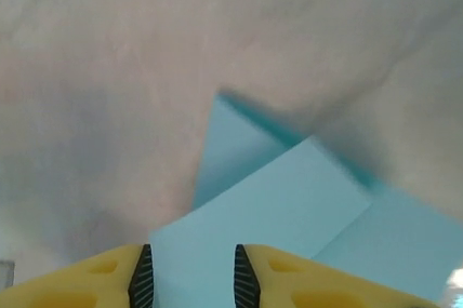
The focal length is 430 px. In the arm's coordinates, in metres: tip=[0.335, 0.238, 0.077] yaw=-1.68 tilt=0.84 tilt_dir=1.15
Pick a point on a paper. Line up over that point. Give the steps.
Paper: at (303, 195)
Where the gripper would land: (339, 181)
Error right in the picture ≈ -0.012 m
Error up in the picture ≈ -0.008 m
Picture right, in the arm's axes = (cos(yaw), sin(yaw)) = (cos(-1.68), sin(-1.68)) = (-0.109, -0.994)
Picture up, in the arm's axes = (-sin(yaw), cos(yaw)) = (0.994, -0.109)
Move = error right × picture right + error up × picture up = -0.012 × (-0.109, -0.994) + (-0.008) × (0.994, -0.109) = (-0.007, 0.013) m
Goal = tip + move = (0.335, 0.238) + (-0.007, 0.013) = (0.328, 0.251) m
Distance to move = √((-0.007)² + 0.013²) = 0.015 m
Lined up before the move (within 0.02 m)? 0.015 < 0.02, so yes
